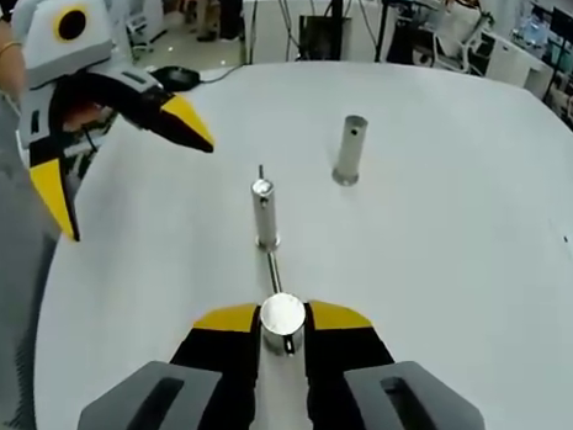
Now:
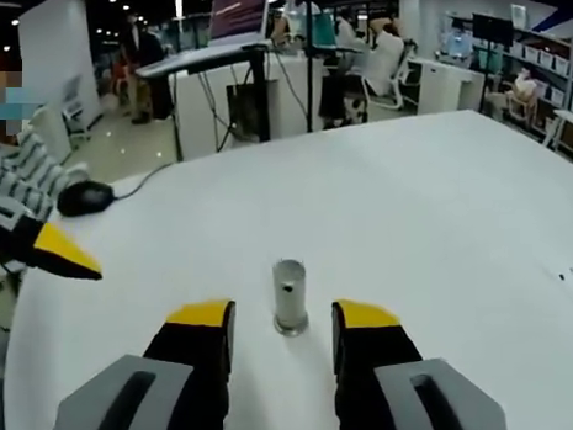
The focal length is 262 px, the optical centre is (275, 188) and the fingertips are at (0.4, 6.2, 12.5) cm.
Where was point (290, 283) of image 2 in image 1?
[356, 128]
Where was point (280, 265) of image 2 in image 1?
[351, 119]
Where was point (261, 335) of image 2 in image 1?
[319, 185]
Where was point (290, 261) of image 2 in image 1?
[358, 118]
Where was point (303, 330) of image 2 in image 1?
[354, 185]
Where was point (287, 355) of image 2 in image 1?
[340, 200]
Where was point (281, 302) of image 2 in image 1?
[344, 149]
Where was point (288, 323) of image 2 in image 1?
[346, 173]
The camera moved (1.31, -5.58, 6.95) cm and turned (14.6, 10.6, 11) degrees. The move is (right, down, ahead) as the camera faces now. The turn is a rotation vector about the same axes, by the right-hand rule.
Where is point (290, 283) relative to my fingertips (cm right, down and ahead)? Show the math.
In image 1: (356, 128)
Lens distortion: too large to triangulate
Depth by eye ≈ 14.1 cm
Right of the camera ≈ 0.9 cm
Down from the camera ≈ 5.4 cm
Offset = (right, down, depth) - fingertips = (0.9, 5.4, 14.1) - (0.4, 6.2, 12.5) = (0.5, -0.8, 1.6) cm
Between the fingers? no
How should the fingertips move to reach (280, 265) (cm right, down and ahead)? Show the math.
In image 1: (351, 119)
Lens distortion: too large to triangulate
Depth by eye ≈ 15.0 cm
Right of the camera ≈ 0.3 cm
Down from the camera ≈ 4.6 cm
Offset = (right, down, depth) - fingertips = (0.3, 4.6, 15.0) - (0.4, 6.2, 12.5) = (-0.1, -1.6, 2.5) cm
Between the fingers? no
